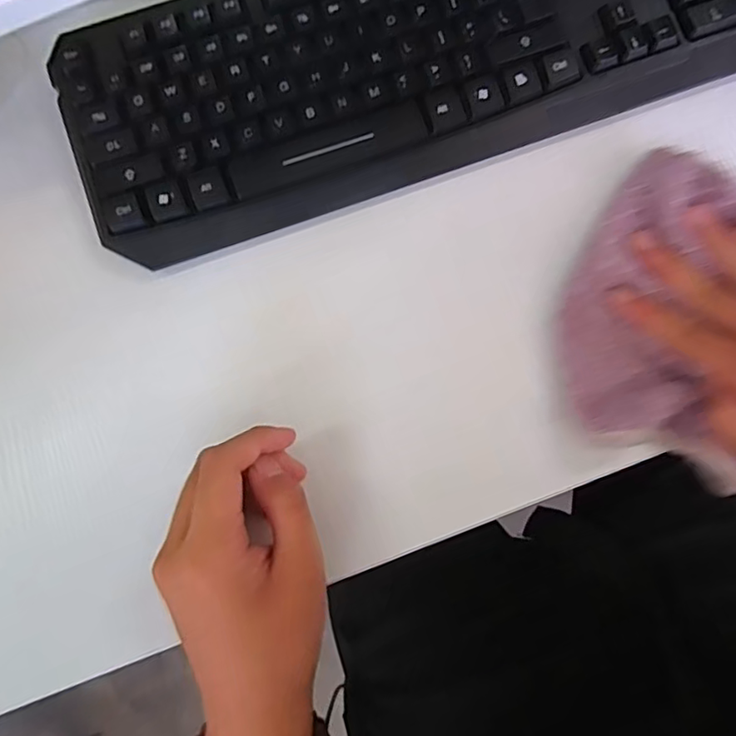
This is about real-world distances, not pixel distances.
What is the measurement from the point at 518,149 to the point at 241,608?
0.910 ft

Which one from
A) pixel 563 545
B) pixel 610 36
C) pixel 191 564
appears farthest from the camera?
pixel 563 545

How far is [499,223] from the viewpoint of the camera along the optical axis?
32.4 cm

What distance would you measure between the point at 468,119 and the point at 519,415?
6.87 inches

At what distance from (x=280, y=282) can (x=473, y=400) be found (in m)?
0.13

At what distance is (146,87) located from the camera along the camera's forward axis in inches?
12.69

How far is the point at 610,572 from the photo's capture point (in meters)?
0.43

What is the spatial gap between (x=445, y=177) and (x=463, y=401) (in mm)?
134

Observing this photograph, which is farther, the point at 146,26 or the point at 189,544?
the point at 146,26

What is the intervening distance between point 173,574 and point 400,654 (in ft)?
0.90

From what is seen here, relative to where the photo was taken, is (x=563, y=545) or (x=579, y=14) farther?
(x=563, y=545)

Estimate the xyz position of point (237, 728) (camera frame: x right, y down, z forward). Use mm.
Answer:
(-57, 159, 271)

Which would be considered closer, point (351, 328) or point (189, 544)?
point (189, 544)

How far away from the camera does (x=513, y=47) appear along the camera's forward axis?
306 mm

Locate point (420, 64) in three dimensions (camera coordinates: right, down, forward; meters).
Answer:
(0.030, -0.175, 0.310)

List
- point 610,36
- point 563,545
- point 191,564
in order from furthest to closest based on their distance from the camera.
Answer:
point 563,545
point 610,36
point 191,564

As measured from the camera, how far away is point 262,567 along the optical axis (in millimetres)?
260

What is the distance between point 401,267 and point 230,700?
23.2 centimetres

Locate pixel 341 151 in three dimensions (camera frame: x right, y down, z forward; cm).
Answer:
(-1.5, -12.4, 31.5)

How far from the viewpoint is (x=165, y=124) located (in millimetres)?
320

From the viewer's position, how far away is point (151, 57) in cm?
32.3

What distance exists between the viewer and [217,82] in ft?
1.05

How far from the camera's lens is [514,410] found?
1.070ft
